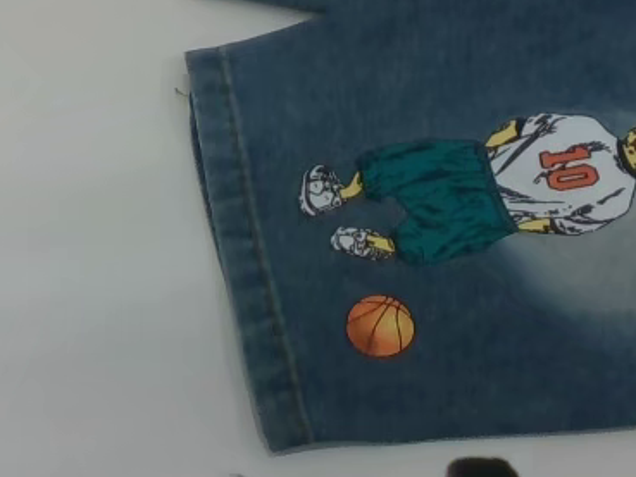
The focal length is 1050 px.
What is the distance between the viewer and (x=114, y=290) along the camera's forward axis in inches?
16.98

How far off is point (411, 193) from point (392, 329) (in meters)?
0.063

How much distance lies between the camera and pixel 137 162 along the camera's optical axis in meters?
0.462

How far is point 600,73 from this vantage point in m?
0.471

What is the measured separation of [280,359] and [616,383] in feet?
0.419

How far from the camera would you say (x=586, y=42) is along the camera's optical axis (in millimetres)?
480

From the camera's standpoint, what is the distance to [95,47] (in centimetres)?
49.7

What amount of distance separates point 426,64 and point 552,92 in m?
0.056

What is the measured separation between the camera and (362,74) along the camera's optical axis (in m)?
0.475

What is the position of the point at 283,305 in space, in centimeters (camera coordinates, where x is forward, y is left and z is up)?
(42.0, 1.4, -2.7)

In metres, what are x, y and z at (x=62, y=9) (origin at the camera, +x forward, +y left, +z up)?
(0.510, 0.122, 0.110)

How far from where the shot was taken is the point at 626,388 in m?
0.402

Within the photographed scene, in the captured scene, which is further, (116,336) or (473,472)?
(116,336)

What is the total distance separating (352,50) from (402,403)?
17.0 cm

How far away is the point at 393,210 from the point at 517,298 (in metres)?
0.062

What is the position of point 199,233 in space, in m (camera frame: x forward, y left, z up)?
(0.441, 0.050, 0.002)

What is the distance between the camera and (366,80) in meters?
0.474

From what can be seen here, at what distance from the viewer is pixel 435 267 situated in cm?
42.6

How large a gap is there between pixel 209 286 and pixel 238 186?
47 mm

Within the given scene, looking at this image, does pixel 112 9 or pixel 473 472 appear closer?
pixel 473 472

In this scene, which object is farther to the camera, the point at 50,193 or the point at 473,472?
the point at 50,193
